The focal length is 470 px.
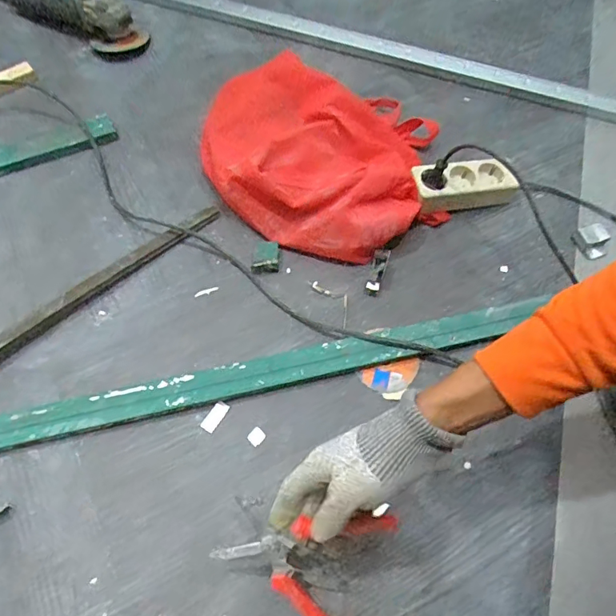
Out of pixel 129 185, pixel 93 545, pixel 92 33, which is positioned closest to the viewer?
pixel 93 545

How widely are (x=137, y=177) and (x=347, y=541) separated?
1.910 feet

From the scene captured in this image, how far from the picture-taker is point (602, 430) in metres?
0.554

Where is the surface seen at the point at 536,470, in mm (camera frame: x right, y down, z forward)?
(262, 186, 544)

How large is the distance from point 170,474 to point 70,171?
0.478 metres

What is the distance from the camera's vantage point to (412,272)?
25.67 inches

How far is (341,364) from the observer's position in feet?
1.880

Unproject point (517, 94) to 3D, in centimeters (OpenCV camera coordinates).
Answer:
(35.5, -36.4, 79.9)

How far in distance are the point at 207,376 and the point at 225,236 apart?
213 millimetres

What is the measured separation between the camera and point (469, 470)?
1.789 ft

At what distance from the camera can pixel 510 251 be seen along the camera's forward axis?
2.208 ft

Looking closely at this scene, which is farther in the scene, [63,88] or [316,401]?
[63,88]

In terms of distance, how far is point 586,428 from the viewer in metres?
0.562

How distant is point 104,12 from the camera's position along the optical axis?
0.787 meters

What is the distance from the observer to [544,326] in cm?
35.4

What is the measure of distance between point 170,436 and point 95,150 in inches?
18.32

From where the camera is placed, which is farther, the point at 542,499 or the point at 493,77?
the point at 493,77

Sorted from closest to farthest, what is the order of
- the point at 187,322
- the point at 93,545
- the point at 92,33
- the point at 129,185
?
the point at 93,545 → the point at 187,322 → the point at 129,185 → the point at 92,33

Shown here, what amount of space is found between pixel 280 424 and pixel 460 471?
0.703 ft

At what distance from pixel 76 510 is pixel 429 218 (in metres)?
0.575

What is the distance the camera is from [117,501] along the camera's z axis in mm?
520

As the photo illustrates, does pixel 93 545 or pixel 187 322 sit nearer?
pixel 93 545

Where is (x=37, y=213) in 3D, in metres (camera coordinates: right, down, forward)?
(-0.392, -0.137, 0.683)
